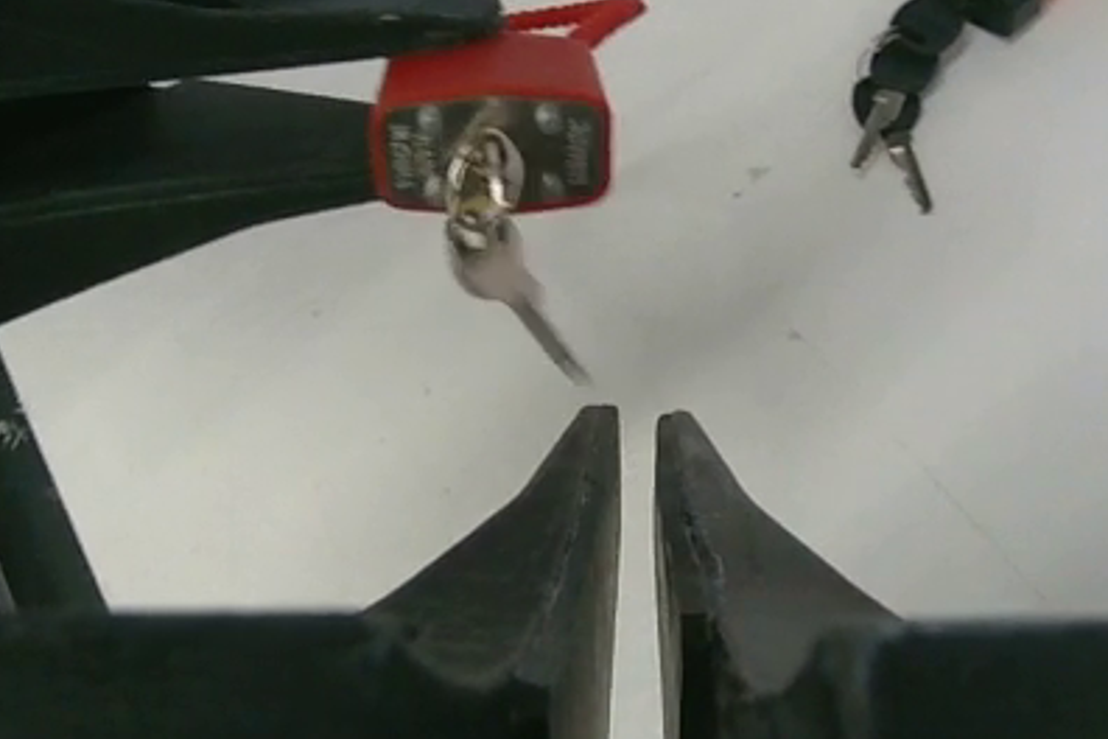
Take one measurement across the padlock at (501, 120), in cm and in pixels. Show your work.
Actual size ≈ 3.2 cm
Edges: (373, 120), (608, 120)
Size in the image = 608 − 373 = 235 px
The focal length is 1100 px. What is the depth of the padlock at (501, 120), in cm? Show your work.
Depth = focal length × actual size / size in the image = 1100 × 3.2 / 235 = 15.0 cm
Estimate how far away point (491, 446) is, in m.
0.36
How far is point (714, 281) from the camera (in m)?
0.36
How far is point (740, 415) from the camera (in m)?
0.34
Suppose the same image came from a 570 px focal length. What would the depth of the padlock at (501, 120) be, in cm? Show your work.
Depth = focal length × actual size / size in the image = 570 × 3.2 / 235 = 7.8 cm
